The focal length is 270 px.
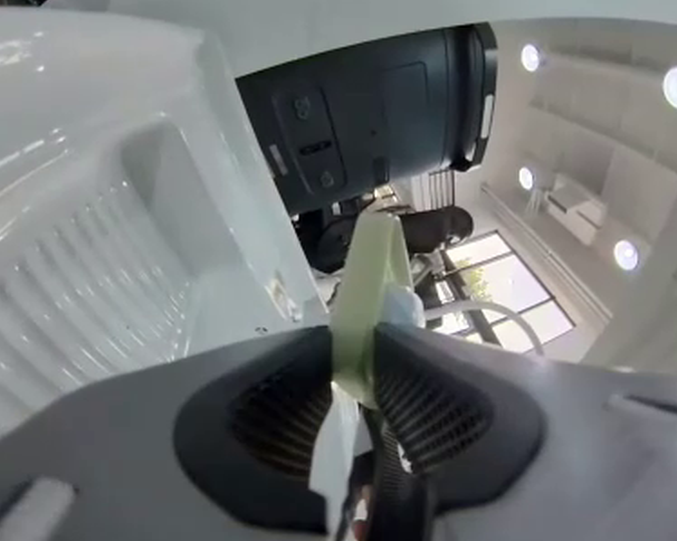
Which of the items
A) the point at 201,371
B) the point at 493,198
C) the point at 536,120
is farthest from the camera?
the point at 493,198

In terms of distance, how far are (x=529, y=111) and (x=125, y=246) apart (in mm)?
6681

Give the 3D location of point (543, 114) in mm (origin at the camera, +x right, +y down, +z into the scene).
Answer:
(4279, -2945, 4155)

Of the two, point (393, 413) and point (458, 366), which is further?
point (393, 413)

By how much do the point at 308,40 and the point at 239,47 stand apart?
8.0 cm

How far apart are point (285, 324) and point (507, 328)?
5.633 metres

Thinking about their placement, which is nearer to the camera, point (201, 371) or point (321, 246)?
point (201, 371)

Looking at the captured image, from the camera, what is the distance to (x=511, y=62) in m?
3.547

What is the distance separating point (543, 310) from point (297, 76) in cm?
598.0

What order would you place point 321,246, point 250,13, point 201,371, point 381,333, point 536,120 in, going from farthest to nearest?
point 536,120 > point 321,246 > point 250,13 > point 381,333 > point 201,371

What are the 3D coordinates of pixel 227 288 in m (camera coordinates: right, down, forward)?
(-0.123, 0.023, 0.299)

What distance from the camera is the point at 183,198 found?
0.223 meters

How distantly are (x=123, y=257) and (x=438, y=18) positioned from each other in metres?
0.400

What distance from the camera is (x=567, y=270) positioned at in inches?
168.43

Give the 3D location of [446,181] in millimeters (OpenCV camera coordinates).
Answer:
(2393, -1877, 5534)

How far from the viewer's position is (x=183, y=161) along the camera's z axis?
20.5cm

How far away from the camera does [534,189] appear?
482.5 cm

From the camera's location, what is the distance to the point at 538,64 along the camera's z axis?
11.226 feet

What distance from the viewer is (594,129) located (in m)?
3.272

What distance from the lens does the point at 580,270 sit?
4128 millimetres

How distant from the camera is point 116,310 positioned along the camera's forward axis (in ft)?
0.564

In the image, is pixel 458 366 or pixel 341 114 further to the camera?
pixel 341 114

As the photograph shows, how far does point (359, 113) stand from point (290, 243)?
0.395 metres
